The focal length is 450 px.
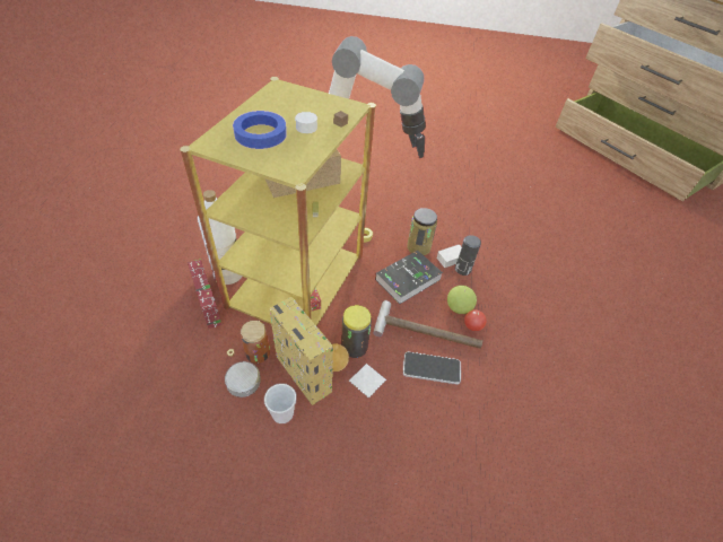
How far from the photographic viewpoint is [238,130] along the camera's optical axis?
0.935 m

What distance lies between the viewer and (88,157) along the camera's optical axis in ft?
5.706

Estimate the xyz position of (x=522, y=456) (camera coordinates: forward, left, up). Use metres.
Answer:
(1.077, -0.381, -0.440)

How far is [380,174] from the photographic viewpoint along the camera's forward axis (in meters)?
1.777

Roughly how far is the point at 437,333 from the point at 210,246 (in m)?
0.647

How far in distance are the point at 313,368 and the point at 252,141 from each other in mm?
499

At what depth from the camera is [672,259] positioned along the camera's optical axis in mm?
1558

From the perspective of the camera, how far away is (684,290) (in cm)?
146.3

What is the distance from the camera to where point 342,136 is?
3.239 ft

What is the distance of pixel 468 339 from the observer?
1259 millimetres

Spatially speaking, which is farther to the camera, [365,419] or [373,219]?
[373,219]

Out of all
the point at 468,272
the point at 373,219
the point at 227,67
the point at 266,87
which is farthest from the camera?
the point at 227,67

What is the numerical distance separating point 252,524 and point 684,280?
4.864 ft

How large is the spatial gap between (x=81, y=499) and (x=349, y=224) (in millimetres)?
903

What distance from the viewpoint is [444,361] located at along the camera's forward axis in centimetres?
122.7

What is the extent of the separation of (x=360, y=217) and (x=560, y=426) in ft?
2.510

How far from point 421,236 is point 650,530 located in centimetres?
91.2

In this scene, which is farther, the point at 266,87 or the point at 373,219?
the point at 373,219

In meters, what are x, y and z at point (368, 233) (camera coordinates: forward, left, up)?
(1.539, -0.025, 0.128)

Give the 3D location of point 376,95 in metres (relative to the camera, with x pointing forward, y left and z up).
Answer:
(2.194, -0.074, 0.847)

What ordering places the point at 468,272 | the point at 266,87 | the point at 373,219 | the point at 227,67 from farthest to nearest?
1. the point at 227,67
2. the point at 373,219
3. the point at 468,272
4. the point at 266,87

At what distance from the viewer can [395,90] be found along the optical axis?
4.073 ft
